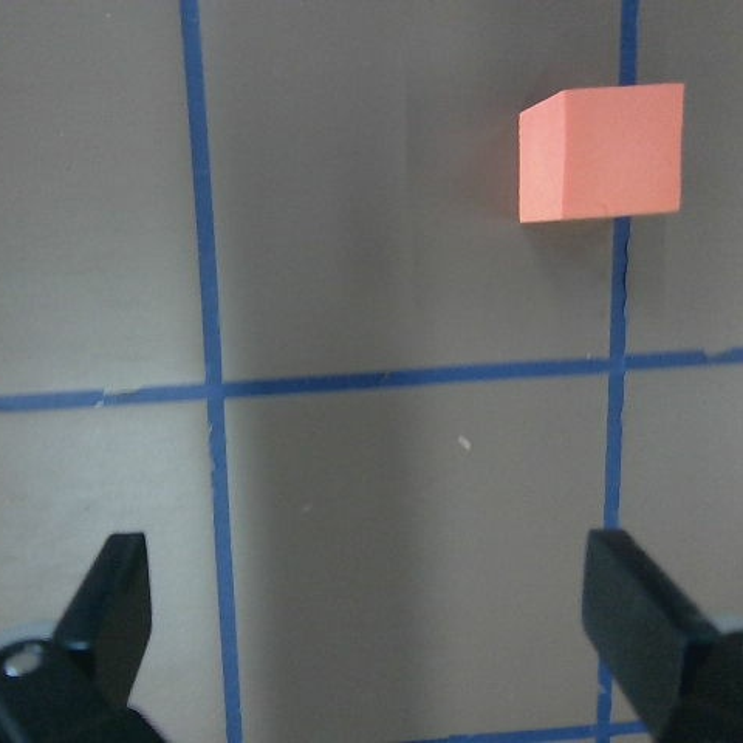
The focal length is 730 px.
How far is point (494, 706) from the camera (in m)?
0.46
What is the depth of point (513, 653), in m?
0.45
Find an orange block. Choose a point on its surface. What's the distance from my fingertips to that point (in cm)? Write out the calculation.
Where the fingertips would meet: pixel (365, 544), depth ≈ 15.9 cm
Orange block: pixel (601, 147), depth ≈ 34.4 cm
Ahead = object depth - fingertip depth = 34.4 - 15.9 = 18.5 cm
Right of the fingertips ≈ 12.5 cm
Down from the fingertips ≈ -14.3 cm
Straight-line distance = sqrt(ahead^2 + right^2 + down^2) = sqrt(18.5^2 + 12.5^2 + (-14.3)^2) = 26.5 cm
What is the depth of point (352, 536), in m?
0.43
